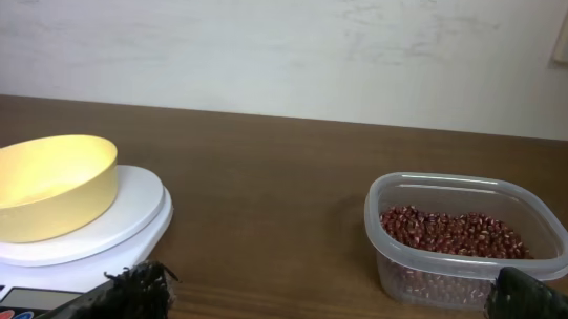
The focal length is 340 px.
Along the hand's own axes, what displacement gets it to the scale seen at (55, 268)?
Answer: Left 0.225 metres; down 0.124 metres; forward 0.137 metres
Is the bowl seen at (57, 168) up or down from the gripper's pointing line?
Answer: Down
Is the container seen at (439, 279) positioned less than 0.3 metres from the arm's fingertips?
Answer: Yep
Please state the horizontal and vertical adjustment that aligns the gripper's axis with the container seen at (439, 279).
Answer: Right 0.081 metres; down 0.124 metres
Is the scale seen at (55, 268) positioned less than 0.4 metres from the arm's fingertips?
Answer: Yep
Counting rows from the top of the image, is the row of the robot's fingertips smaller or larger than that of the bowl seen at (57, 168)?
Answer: Larger
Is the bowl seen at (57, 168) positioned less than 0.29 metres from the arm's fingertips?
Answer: Nope
